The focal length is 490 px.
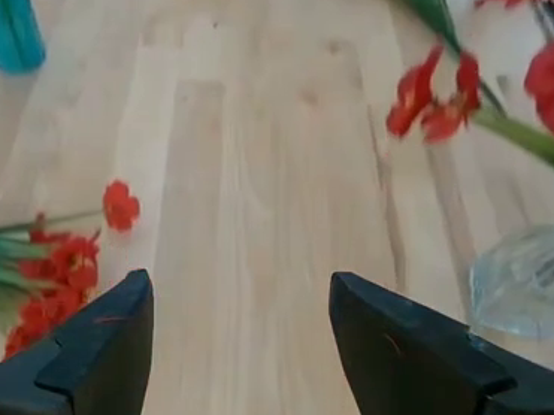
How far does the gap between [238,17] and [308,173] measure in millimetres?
234

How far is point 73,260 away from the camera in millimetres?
316

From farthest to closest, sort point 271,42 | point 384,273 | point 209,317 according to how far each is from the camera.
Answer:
point 271,42, point 384,273, point 209,317

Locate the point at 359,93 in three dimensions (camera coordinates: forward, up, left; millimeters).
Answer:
(510, 115, -80)

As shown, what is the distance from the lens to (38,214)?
1.141ft

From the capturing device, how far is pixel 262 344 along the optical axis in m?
0.347

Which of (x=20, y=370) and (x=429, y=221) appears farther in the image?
(x=429, y=221)

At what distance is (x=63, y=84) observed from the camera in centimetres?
46.4

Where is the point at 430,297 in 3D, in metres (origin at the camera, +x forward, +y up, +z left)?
(0.389, -0.069, -0.115)

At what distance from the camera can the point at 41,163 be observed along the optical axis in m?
0.406

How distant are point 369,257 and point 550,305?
122 mm

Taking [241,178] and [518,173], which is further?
[518,173]

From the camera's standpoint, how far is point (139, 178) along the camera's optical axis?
1.352 ft

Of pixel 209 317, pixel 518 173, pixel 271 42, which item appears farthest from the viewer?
pixel 271 42

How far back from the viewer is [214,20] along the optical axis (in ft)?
1.808

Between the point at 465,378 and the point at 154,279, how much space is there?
0.320 metres

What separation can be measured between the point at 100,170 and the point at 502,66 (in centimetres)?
43.9

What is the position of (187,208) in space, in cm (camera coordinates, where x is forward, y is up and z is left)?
(40.2, -0.1, 7.6)

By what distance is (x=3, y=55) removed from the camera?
44.8 centimetres

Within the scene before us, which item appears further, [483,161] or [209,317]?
[483,161]

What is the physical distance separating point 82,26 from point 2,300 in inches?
13.20

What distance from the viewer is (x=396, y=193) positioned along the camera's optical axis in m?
0.442

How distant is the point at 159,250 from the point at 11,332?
12.4cm
